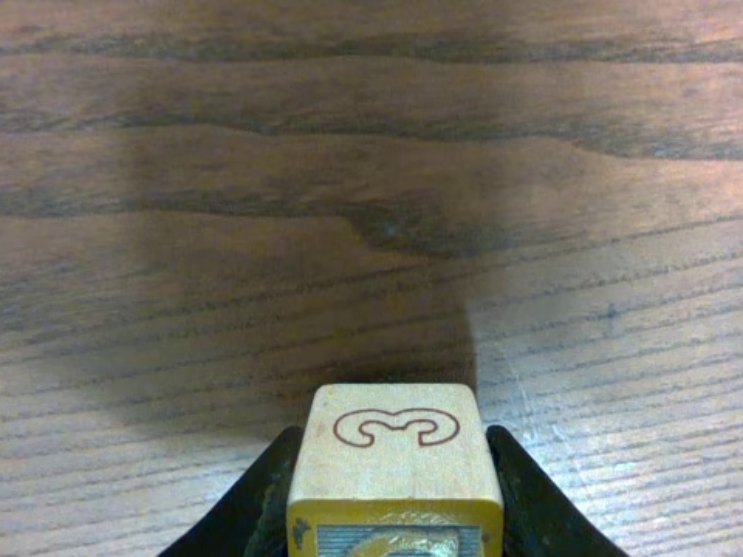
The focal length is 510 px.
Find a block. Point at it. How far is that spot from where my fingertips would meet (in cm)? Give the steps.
Where the fingertips would meet: at (380, 456), depth ≈ 9.5 cm
Block: at (393, 489), depth ≈ 7.0 cm
Forward = object depth − fingertip depth = 7.0 − 9.5 = -2.5 cm
Right of the fingertips ≈ 0.2 cm
Down from the fingertips ≈ -0.4 cm
Distance = √(forward² + right² + down²) = √((-2.5)² + 0.2² + (-0.4)²) = 2.5 cm
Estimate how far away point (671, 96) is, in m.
0.094
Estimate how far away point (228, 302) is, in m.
0.095
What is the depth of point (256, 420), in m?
0.100
